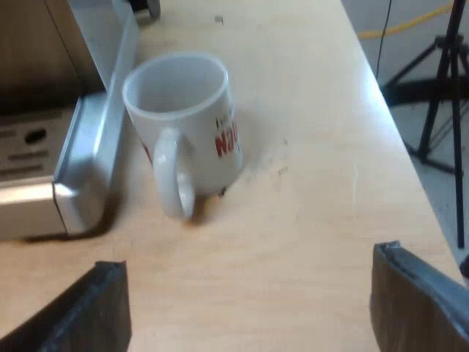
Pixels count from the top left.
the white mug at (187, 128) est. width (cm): 8
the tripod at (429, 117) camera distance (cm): 132
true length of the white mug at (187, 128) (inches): 5
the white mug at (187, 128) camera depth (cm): 33
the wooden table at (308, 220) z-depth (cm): 36
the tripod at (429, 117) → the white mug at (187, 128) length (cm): 117
